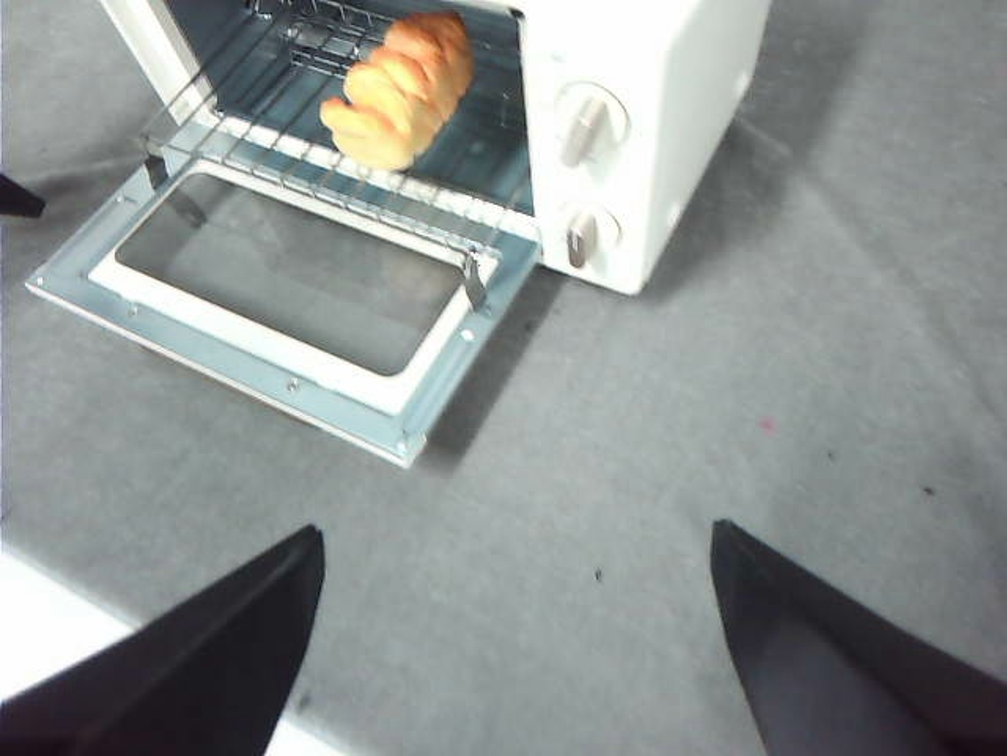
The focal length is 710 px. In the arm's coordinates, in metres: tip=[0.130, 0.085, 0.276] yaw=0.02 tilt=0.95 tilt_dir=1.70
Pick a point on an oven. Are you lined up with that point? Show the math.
Oven: pixel (660, 95)
Where the gripper would land if it went straight down: (587, 730)
Gap right in the picture: about 0.049 m
Gap up in the picture: about 0.225 m
Picture right, in the arm's axes = (cos(yaw), sin(yaw)) = (cos(0.02), sin(0.02)) = (1.000, 0.020)
Picture up, in the arm's axes = (-sin(yaw), cos(yaw)) = (-0.020, 1.000)
Move = gap right * picture right + gap up * picture up = 0.049 * (1.000, 0.020) + 0.225 * (-0.020, 1.000) = (0.044, 0.226) m
New position = tip + move = (0.130, 0.085) + (0.044, 0.226) = (0.174, 0.311) m
Length of the move = sqrt(0.044^2 + 0.226^2) = 0.230 m
Lined up (within 0.02 m)? 0.230 >= 0.02, so no
